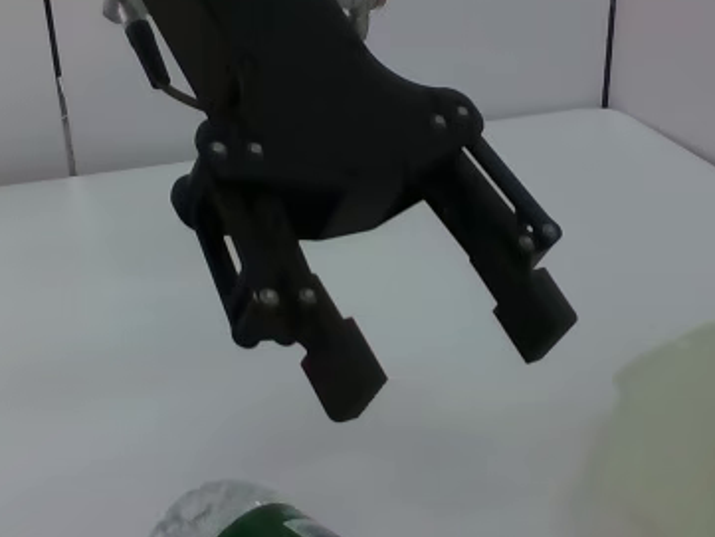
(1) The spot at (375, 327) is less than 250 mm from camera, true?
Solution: Nope.
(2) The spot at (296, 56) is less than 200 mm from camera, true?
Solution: Nope.
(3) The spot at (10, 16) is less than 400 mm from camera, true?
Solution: Nope.
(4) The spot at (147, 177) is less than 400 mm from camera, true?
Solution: Nope.
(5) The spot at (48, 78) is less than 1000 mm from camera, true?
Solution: Yep.
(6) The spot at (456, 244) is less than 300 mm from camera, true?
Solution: Nope.
